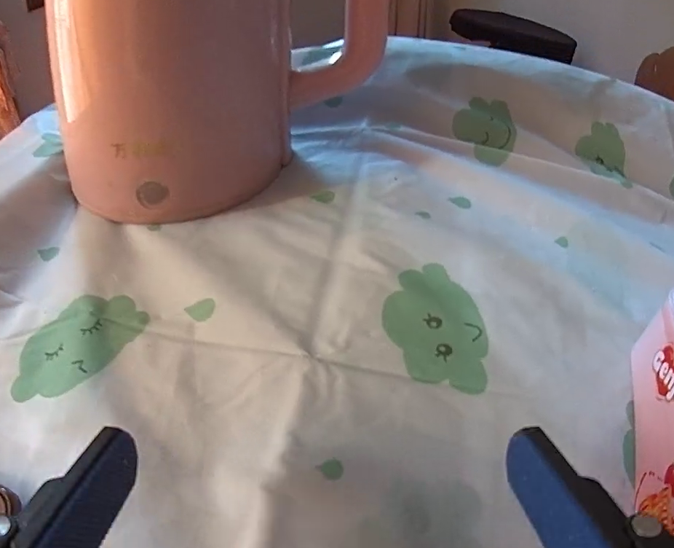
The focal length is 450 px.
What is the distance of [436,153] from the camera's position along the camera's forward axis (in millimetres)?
270

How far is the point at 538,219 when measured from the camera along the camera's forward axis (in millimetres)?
237

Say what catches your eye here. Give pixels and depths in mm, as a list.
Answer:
- tall pink kettle [186,17]: 168 mm

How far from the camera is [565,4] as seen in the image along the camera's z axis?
1.78m

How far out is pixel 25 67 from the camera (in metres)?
0.65

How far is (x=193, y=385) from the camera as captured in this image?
15.5cm

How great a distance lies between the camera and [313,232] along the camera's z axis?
0.22 meters

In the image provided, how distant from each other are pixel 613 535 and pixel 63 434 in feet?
0.56

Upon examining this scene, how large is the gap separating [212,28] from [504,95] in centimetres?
20.8

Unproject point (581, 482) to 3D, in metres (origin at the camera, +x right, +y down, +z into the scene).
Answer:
(0.053, 0.043, 0.077)

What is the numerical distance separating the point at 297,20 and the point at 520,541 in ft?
5.30

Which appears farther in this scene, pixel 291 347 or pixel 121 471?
pixel 291 347

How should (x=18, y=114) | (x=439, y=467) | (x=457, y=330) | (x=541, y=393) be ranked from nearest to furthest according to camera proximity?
(x=439, y=467), (x=541, y=393), (x=457, y=330), (x=18, y=114)

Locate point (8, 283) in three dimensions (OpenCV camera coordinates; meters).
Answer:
(-0.169, 0.002, 0.184)

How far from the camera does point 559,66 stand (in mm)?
300

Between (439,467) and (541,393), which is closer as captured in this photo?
(439,467)

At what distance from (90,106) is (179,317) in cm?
11.5

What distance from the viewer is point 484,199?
248 millimetres
